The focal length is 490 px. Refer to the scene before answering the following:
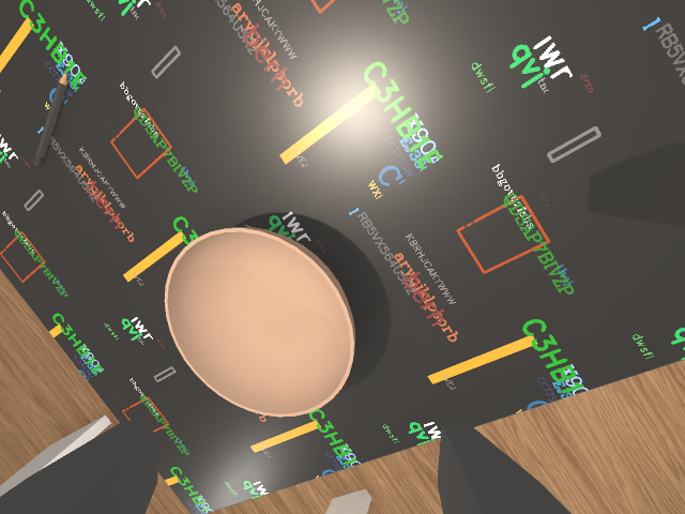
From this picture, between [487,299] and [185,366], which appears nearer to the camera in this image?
[487,299]

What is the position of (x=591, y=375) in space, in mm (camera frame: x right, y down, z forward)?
(187, 89, 365)

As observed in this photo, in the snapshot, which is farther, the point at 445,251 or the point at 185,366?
the point at 185,366

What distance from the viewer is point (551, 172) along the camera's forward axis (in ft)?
1.065

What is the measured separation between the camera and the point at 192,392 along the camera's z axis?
1.678 ft

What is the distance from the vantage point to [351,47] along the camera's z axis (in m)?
0.338

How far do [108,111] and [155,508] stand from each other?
2.267 meters

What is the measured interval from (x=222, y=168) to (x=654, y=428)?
1.421 metres

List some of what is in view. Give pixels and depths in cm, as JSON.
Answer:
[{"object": "bowl", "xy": [260, 320], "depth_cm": 44.3}, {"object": "pencil", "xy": [50, 120], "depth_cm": 43.7}]

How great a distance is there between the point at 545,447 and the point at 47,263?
1.419m

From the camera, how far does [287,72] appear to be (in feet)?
1.177

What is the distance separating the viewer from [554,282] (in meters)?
0.349

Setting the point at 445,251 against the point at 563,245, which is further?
the point at 445,251

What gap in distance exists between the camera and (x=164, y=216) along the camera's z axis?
0.442 meters

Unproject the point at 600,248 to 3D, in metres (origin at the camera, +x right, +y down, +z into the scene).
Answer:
(0.176, -0.005, 0.331)

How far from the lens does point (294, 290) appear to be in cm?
42.0

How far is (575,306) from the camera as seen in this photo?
1.151ft

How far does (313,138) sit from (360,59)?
0.067 meters
